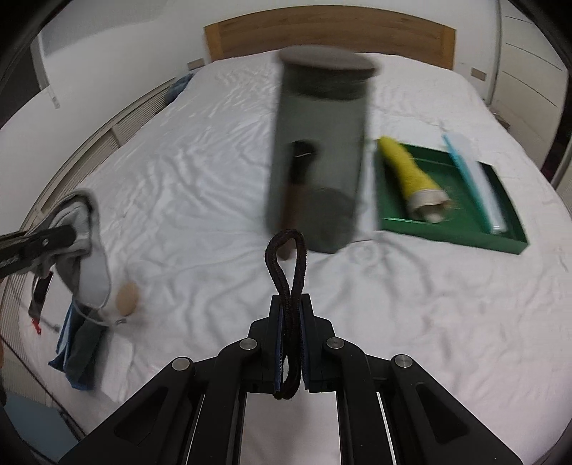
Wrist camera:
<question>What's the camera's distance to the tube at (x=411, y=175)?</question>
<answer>28.3 centimeters</answer>
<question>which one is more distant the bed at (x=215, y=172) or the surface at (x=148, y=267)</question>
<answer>The bed at (x=215, y=172)</answer>
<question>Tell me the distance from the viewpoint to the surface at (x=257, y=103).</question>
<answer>58.8 centimeters</answer>
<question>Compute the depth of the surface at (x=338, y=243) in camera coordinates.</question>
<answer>25.7 centimeters</answer>
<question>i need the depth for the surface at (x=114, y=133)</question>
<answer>101.7 centimeters</answer>
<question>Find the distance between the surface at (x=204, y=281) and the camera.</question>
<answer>23.5 centimeters</answer>
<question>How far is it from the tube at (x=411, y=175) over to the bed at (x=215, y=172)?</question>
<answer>31.5 centimeters</answer>
